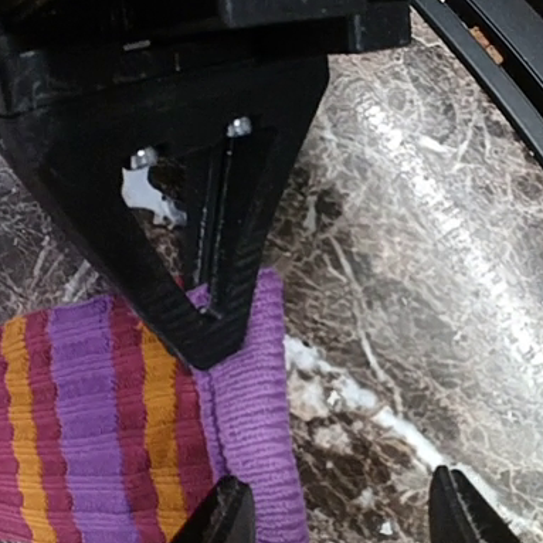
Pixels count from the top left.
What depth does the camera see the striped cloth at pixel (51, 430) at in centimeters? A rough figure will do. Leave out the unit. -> 12
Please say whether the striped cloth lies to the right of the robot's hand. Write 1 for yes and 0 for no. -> 0
